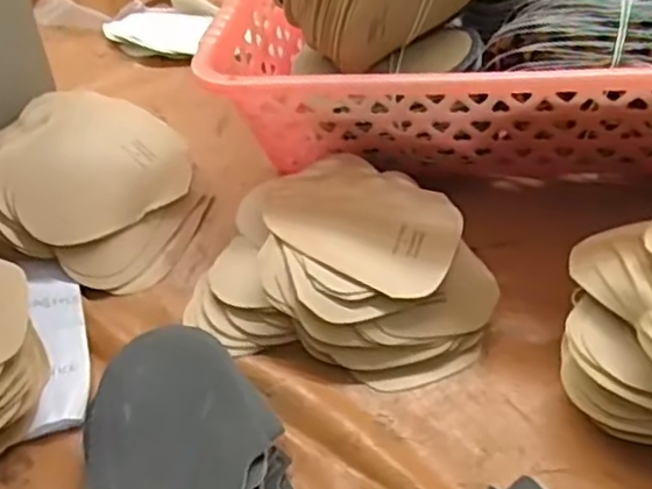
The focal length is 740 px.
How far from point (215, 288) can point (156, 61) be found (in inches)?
12.72

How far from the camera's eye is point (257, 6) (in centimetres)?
61.8

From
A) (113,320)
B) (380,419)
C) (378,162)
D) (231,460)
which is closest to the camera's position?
(231,460)

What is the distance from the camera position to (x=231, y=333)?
49.4 cm

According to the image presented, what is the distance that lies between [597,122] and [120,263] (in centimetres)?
34.4

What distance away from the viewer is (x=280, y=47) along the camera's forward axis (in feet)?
2.113

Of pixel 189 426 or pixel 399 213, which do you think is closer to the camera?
pixel 189 426

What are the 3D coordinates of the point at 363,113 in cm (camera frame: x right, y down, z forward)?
(2.7, -9.2, 52.4)

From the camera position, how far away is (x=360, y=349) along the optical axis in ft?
1.552

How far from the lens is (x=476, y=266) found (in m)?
0.501

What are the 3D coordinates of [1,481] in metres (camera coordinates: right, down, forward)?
(-0.191, 0.140, 0.431)

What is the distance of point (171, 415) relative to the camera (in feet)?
1.394

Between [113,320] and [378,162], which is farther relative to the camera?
[378,162]

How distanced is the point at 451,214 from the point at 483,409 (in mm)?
133

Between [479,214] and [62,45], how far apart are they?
450 mm

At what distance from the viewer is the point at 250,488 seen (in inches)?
15.73

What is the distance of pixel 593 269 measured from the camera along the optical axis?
458 mm

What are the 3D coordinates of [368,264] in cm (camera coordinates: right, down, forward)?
(2.8, 1.3, 48.6)

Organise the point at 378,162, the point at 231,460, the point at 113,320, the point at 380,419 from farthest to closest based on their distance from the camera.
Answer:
the point at 378,162
the point at 113,320
the point at 380,419
the point at 231,460

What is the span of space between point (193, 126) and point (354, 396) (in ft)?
1.012

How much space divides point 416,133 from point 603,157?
131 millimetres

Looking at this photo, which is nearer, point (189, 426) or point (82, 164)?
point (189, 426)

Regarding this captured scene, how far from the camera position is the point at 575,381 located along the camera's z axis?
44.5 centimetres
